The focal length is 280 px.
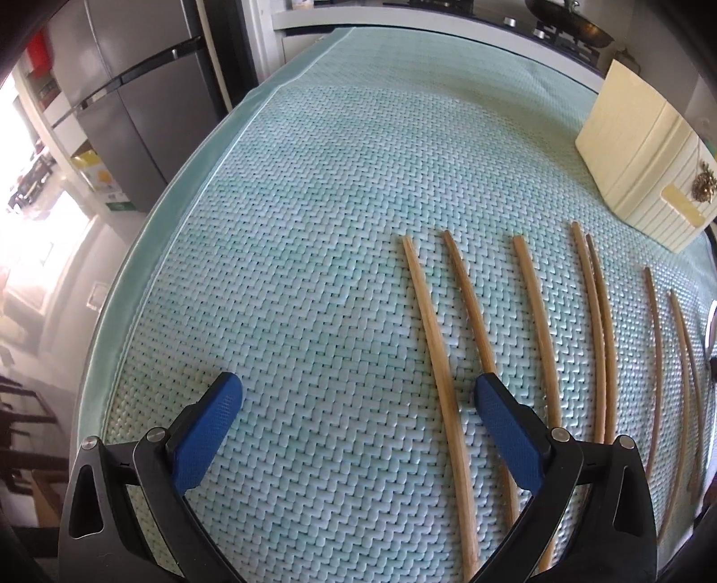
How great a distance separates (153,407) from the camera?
4.02 inches

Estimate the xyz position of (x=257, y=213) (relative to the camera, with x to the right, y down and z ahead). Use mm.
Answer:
(-58, -49, 151)

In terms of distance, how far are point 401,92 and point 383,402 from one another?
27.2 centimetres

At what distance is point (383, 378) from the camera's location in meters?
0.11

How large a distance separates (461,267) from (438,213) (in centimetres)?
3.8

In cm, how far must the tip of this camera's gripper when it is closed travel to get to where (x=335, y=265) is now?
5.1

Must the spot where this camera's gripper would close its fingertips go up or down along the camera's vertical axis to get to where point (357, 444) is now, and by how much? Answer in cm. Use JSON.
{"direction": "down", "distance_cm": 2.4}

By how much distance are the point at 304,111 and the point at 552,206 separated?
21.6 centimetres

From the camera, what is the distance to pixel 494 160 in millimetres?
172

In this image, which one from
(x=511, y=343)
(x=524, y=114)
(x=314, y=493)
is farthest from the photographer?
(x=524, y=114)

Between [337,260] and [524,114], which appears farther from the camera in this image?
[524,114]

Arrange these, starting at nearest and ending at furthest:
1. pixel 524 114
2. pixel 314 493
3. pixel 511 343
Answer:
1. pixel 314 493
2. pixel 511 343
3. pixel 524 114

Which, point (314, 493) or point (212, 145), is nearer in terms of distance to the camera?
point (314, 493)

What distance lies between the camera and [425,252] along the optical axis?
13.7 centimetres

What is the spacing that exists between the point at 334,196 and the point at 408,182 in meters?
0.05

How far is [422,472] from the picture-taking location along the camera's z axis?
0.309 ft

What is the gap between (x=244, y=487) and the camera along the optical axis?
0.09m

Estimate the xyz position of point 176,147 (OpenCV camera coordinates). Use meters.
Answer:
(-0.629, -0.522, 0.716)

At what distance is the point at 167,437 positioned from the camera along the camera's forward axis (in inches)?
2.44

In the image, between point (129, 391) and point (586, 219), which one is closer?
point (129, 391)

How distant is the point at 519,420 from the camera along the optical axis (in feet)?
0.23

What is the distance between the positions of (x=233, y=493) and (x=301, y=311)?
0.09 metres

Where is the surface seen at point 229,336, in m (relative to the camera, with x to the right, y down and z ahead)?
(-0.060, 0.019, 0.120)

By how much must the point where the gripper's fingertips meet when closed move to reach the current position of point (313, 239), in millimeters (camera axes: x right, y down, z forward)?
(-22, -65, 11)

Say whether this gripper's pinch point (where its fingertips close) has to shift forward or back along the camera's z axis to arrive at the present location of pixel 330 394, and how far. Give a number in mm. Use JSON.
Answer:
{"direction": "back", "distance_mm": 21}

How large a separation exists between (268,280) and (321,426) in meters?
0.07

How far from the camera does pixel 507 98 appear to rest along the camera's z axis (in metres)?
0.23
